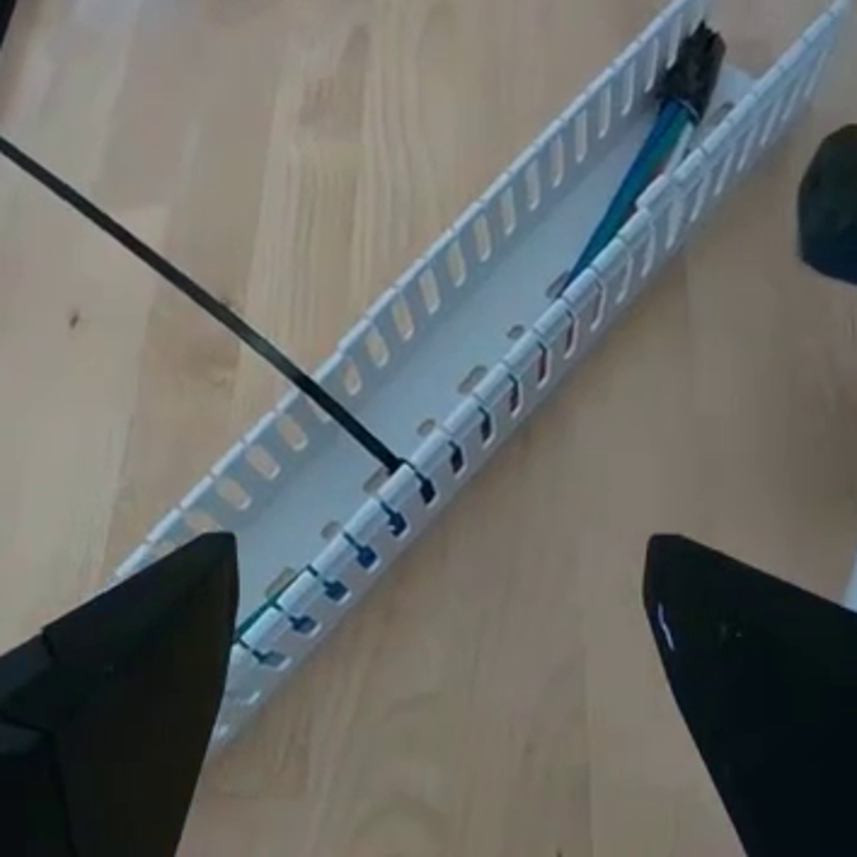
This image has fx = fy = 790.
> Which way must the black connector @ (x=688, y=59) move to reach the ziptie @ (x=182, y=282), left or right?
left
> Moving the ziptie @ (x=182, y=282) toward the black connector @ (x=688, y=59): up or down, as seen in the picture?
up
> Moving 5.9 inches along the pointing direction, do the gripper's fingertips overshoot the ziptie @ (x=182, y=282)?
No.
